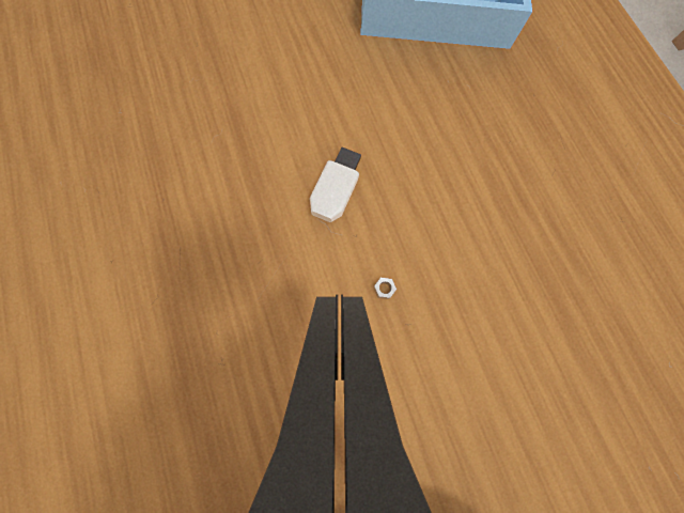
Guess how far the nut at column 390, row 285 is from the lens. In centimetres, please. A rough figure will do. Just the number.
18

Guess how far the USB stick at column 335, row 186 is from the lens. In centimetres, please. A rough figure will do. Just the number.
19

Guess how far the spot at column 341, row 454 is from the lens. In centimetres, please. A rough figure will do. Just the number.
16

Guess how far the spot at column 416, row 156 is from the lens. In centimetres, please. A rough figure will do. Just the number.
21

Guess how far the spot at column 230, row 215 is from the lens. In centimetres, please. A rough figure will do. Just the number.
19

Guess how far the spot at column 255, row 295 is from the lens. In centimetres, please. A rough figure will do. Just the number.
18

